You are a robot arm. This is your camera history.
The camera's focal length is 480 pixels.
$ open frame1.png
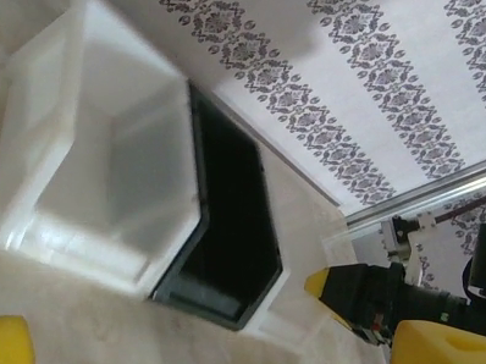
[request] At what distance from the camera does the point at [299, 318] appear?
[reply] Around 48.9 centimeters
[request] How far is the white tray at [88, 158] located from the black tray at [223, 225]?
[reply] Around 12.1 centimeters
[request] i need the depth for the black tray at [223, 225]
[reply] Around 39.4 centimeters
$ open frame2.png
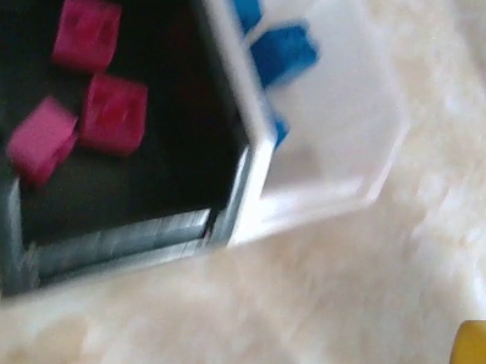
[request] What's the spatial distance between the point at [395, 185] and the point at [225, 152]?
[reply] Around 20.6 centimeters
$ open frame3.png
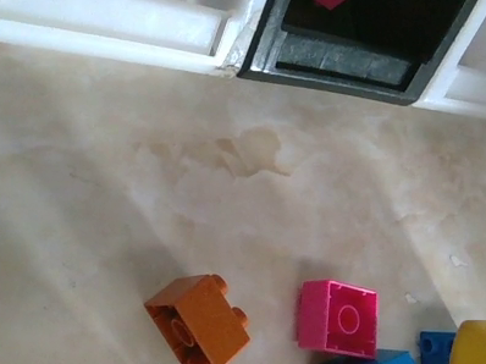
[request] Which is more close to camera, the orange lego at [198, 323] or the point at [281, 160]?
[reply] The orange lego at [198, 323]
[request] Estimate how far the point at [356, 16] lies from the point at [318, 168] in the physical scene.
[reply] Around 11.1 centimeters
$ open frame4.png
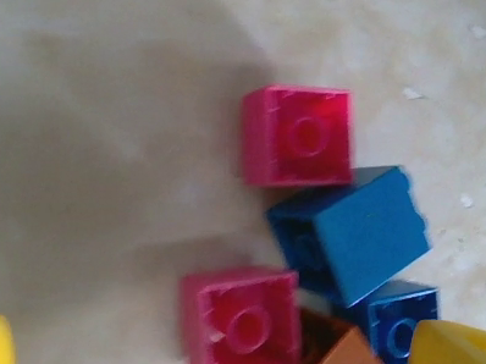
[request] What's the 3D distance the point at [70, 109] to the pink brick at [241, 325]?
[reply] Around 8.6 centimeters
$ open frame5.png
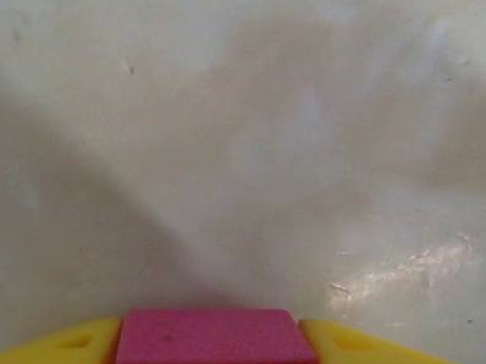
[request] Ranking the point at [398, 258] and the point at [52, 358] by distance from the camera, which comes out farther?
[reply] The point at [398, 258]
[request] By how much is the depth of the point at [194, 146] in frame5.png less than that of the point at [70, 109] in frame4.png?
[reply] 5.2 centimeters
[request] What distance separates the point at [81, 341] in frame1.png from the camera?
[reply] Around 30.7 centimeters
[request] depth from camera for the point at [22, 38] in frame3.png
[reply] Around 17.1 centimeters
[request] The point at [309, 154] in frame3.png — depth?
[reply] Around 27.3 centimeters
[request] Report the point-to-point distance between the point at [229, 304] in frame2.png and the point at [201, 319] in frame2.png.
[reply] Around 2.0 centimeters
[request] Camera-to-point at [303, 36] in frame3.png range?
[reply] Around 22.8 centimeters
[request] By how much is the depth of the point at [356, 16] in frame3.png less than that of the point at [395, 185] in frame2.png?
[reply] 8.5 centimeters
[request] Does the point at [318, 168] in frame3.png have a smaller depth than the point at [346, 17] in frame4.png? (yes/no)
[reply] No
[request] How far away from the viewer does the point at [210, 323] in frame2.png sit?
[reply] Around 28.1 centimeters
